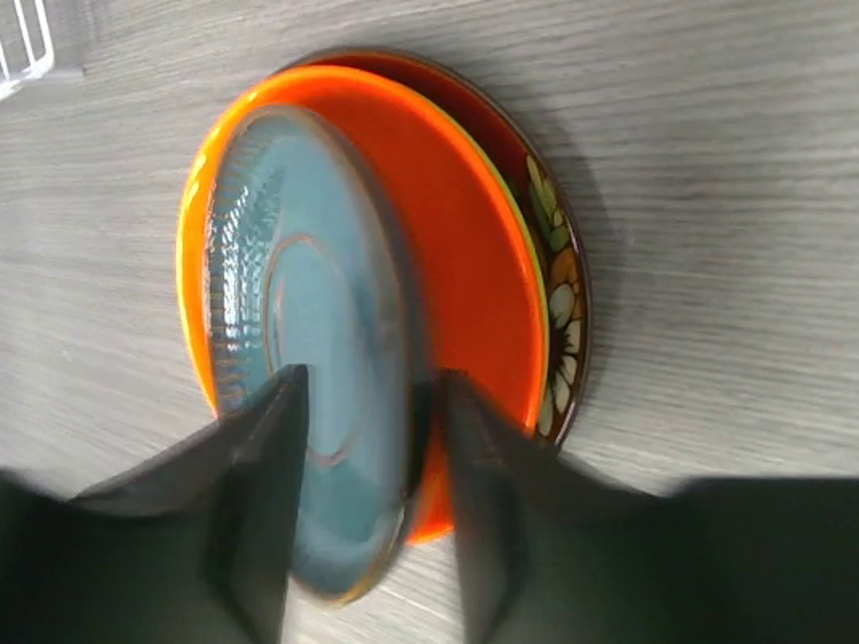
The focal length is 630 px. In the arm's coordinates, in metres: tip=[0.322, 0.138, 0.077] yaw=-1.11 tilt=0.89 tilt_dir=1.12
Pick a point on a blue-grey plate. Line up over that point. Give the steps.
Blue-grey plate: at (308, 279)
Spot straight below the gripper: (372, 379)
Offset right in the image ≈ -0.019 m
Offset up in the image ≈ 0.023 m
Image right, in the arm's axes = (cos(yaw), sin(yaw)) = (cos(-1.11), sin(-1.11)) = (0.445, -0.896)
Image up, in the arm's axes = (-sin(yaw), cos(yaw)) = (0.896, 0.445)
Move = offset right × image right + offset up × image up = -0.019 × (0.445, -0.896) + 0.023 × (0.896, 0.445) = (0.012, 0.027) m
New position = tip + move = (0.322, 0.138) + (0.012, 0.027) = (0.334, 0.165) m
Length of the move = √(0.012² + 0.027²) = 0.030 m
Lined up already (within 0.02 m)? 0.030 ≥ 0.02, so no
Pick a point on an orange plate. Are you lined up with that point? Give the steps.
Orange plate: at (468, 239)
Spot straight below the gripper: (372, 379)
Offset right in the image ≈ 0.014 m
Offset up in the image ≈ 0.033 m
Image right, in the arm's axes = (cos(yaw), sin(yaw)) = (cos(-1.11), sin(-1.11)) = (0.445, -0.896)
Image up, in the arm's axes = (-sin(yaw), cos(yaw)) = (0.896, 0.445)
Move = offset right × image right + offset up × image up = 0.014 × (0.445, -0.896) + 0.033 × (0.896, 0.445) = (0.036, 0.002) m
New position = tip + move = (0.322, 0.138) + (0.036, 0.002) = (0.358, 0.140) m
Length of the move = √(0.036² + 0.002²) = 0.036 m
Lined up (within 0.02 m)? 0.036 ≥ 0.02, so no
